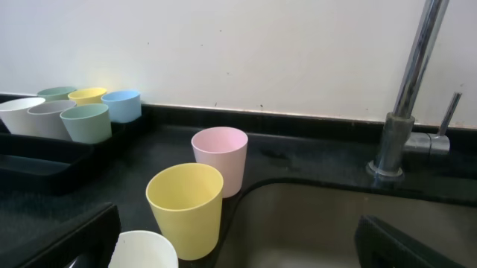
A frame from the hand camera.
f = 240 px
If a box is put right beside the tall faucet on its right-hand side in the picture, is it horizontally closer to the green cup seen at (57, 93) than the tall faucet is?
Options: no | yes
no
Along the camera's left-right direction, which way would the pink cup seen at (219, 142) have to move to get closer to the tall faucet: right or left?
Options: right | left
right
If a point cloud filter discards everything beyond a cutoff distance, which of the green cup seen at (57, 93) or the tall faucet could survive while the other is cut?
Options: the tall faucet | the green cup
the tall faucet
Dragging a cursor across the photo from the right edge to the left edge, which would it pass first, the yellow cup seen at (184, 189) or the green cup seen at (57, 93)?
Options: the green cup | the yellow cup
the yellow cup
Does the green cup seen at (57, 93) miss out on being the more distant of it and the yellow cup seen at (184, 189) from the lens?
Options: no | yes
no
